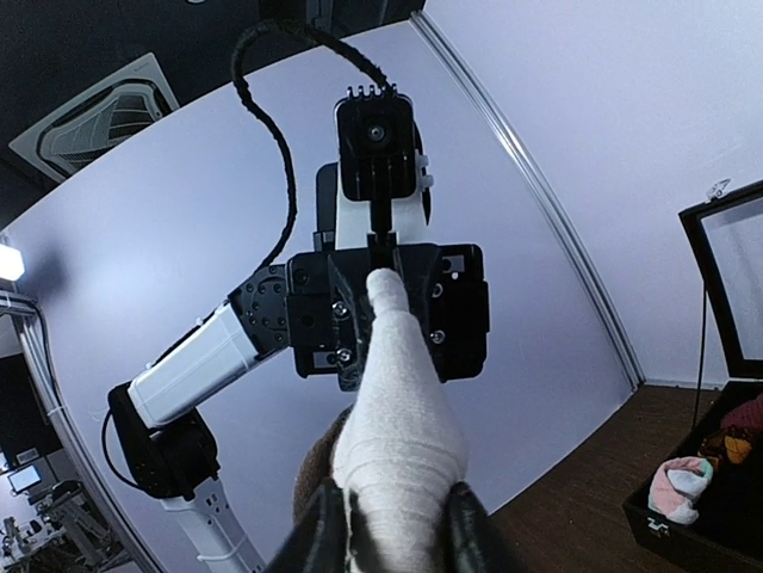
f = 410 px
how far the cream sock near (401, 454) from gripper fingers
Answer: 21 mm
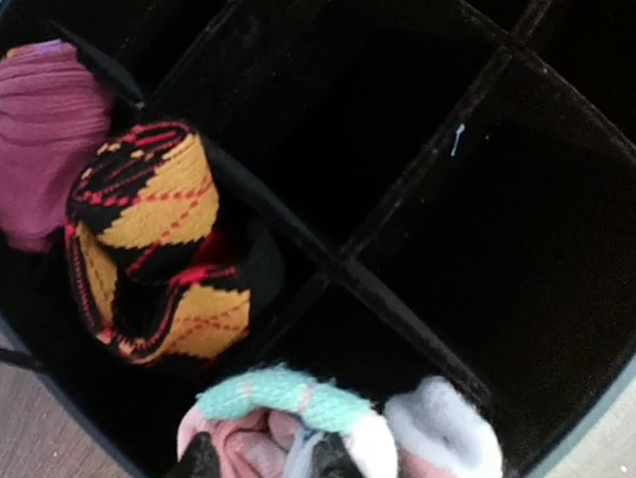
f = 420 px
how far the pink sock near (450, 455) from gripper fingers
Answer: 45 mm
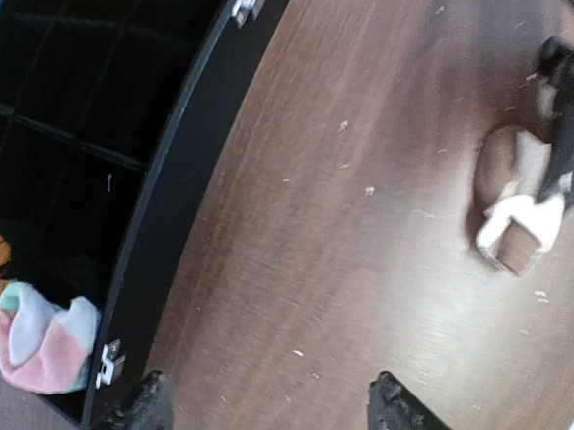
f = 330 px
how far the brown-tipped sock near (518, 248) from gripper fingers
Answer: 182 mm
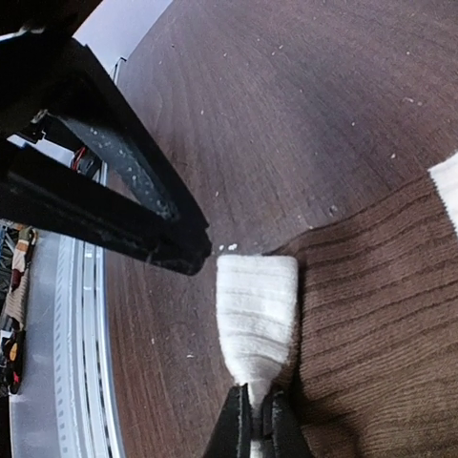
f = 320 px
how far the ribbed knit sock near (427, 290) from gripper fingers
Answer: 60 mm
